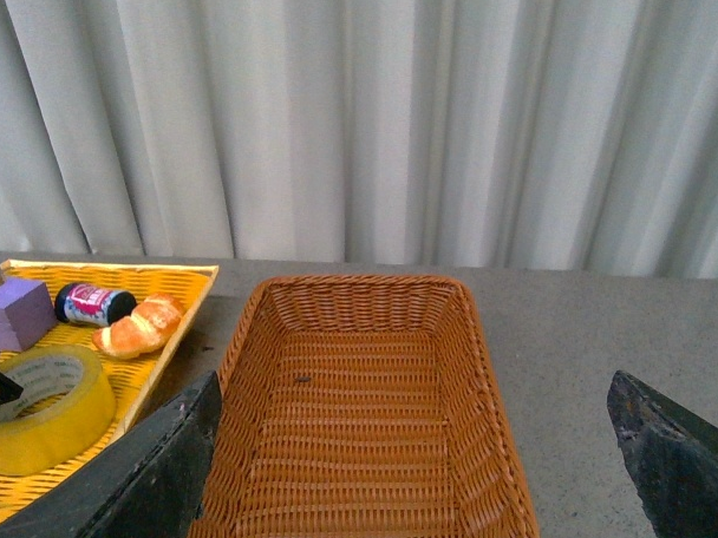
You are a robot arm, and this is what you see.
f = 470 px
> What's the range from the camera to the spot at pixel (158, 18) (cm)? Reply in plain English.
Roughly 55 cm.
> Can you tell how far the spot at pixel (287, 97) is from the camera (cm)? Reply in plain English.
Around 60 cm.
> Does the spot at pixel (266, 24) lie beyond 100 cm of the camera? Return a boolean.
False
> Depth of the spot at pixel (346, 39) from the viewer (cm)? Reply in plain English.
Roughly 60 cm from the viewpoint.
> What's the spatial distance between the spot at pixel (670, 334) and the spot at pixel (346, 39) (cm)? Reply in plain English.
Close to 55 cm.
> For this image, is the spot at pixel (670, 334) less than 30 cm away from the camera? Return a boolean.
False
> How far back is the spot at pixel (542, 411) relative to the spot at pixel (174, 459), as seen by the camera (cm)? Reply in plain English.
Estimated 38 cm.
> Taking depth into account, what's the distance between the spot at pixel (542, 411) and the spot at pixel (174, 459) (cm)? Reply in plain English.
The distance is about 45 cm.
